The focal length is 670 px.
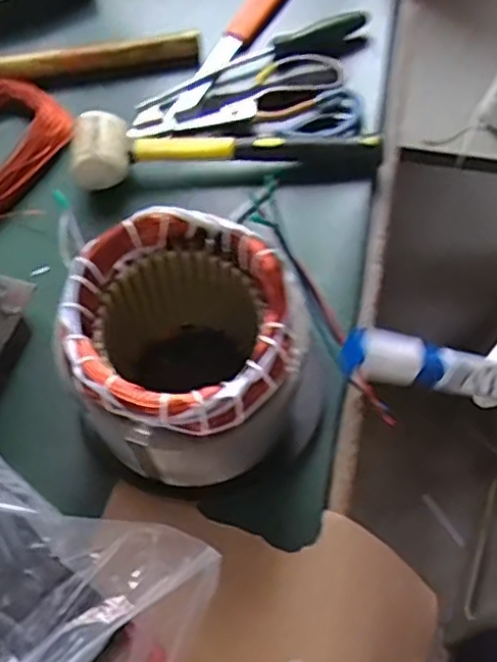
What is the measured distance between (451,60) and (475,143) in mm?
114

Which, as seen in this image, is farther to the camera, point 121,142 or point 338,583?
point 121,142

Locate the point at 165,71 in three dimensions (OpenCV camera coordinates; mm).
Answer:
(-92, -286, 749)

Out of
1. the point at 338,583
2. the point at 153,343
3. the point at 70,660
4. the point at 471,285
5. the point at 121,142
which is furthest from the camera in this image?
the point at 471,285

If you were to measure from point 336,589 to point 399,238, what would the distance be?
0.661m

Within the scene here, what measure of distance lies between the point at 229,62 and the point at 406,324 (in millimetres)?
645

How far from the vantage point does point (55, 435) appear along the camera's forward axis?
569 millimetres

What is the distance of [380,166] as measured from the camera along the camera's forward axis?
65.3 centimetres

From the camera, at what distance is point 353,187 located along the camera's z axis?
0.649 meters

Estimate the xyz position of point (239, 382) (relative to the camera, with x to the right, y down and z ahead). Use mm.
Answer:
(-5, 29, 377)

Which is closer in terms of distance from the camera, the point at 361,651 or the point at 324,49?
the point at 361,651

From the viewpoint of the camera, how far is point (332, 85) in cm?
69.6

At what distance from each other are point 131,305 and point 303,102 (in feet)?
0.955

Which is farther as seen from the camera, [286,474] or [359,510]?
[359,510]

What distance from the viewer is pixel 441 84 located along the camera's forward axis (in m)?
0.850

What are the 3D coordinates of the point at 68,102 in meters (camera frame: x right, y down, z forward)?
(-0.209, -0.265, 0.780)

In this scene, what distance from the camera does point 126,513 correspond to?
503 mm

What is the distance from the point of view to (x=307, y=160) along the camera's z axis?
2.105 ft

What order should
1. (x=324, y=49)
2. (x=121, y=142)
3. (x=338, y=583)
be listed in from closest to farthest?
1. (x=338, y=583)
2. (x=121, y=142)
3. (x=324, y=49)

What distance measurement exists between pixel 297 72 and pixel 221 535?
470 millimetres

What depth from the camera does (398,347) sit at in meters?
0.263

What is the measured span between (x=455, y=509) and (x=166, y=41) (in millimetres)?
1025

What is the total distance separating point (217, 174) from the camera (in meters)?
0.636
